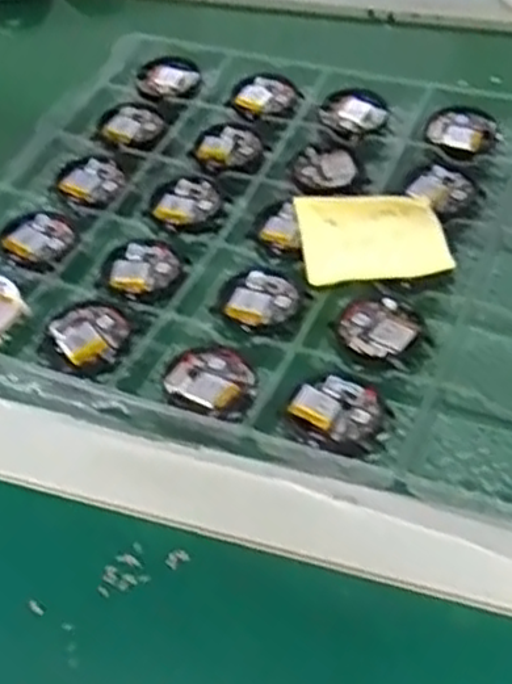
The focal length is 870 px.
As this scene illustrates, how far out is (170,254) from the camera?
48.7cm

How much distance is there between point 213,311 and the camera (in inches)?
18.16

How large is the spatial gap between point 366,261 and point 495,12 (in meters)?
0.29

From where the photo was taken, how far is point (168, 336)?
440 mm

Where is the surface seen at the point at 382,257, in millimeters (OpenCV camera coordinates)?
(67, -44, 458)

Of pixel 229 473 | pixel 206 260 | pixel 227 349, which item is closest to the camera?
pixel 229 473

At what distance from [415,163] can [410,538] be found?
0.25 m

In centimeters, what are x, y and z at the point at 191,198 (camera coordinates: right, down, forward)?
(-3.9, -8.5, 52.3)

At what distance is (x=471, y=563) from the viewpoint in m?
0.35

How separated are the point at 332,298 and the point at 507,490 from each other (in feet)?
0.45

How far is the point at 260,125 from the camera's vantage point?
0.56 meters

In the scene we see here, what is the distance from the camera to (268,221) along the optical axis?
501 mm

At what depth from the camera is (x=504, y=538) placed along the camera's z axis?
1.160ft

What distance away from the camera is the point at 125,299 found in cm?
46.9

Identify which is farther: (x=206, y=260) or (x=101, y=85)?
(x=101, y=85)

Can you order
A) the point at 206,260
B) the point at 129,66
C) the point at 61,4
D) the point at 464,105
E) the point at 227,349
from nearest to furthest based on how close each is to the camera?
the point at 227,349 < the point at 206,260 < the point at 464,105 < the point at 129,66 < the point at 61,4

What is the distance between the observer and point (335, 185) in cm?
52.3

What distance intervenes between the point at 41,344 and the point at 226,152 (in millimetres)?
184

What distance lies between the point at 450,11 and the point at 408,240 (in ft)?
0.89

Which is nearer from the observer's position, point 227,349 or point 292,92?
point 227,349

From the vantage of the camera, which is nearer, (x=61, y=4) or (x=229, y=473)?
(x=229, y=473)

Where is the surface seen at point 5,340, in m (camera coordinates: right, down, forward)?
(-0.128, -0.001, 0.447)

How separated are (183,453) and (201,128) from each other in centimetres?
25.5
